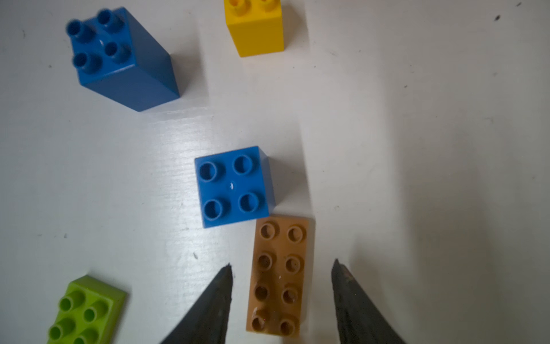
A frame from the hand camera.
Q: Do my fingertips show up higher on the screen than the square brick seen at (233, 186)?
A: No.
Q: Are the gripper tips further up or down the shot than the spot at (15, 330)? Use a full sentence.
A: The gripper tips are further up in the shot.
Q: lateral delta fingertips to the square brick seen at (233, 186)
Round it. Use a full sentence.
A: The lateral move that lines the hand up with the square brick seen at (233, 186) is 2 centimeters left.
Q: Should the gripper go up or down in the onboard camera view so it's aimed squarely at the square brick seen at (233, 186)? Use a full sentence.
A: From the wrist cam's viewpoint, getting the tool on the square brick seen at (233, 186) means going up.
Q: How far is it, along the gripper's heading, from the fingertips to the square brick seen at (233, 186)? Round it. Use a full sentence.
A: The along-axis distance from the fingertips to the square brick seen at (233, 186) works out to 2 centimeters.
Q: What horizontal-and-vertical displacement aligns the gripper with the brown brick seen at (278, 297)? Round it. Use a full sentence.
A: Lining the jaws up with the brown brick seen at (278, 297) requires a translation of 0 centimeters right and 2 centimeters down.
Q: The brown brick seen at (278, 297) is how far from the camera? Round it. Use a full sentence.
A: The camera is separated from the brown brick seen at (278, 297) by 11 centimeters.
